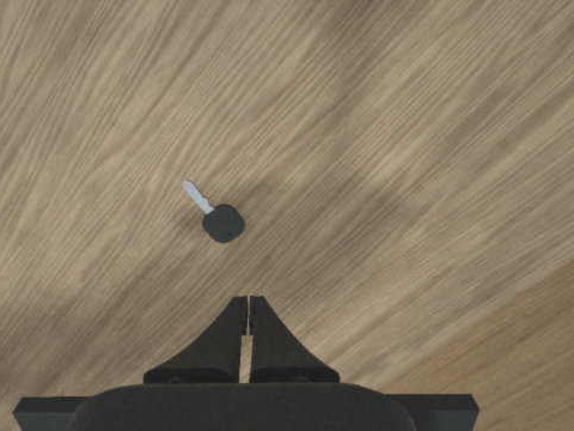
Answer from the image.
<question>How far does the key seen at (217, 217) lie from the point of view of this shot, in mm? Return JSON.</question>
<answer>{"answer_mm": 241}</answer>
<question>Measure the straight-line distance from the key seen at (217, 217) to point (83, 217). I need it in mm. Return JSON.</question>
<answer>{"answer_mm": 90}</answer>
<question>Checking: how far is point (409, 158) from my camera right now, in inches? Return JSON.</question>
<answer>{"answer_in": 9.2}</answer>
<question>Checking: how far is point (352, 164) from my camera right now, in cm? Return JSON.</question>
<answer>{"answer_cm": 23.4}</answer>
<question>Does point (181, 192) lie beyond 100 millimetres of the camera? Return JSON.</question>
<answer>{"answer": true}</answer>
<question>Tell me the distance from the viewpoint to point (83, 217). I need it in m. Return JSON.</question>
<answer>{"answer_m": 0.238}</answer>
